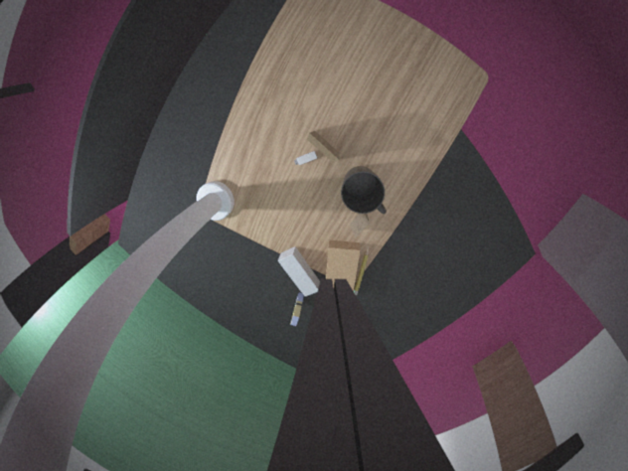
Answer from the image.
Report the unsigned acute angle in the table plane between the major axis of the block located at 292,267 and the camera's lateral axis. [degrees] 59
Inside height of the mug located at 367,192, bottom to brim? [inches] 2.8
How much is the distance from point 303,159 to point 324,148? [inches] 3.1
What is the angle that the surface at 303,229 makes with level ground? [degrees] 0
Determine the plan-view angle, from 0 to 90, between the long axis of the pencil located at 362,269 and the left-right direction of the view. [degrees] 83
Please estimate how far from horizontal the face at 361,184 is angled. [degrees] 0
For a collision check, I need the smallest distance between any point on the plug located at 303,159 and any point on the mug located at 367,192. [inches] 2.5
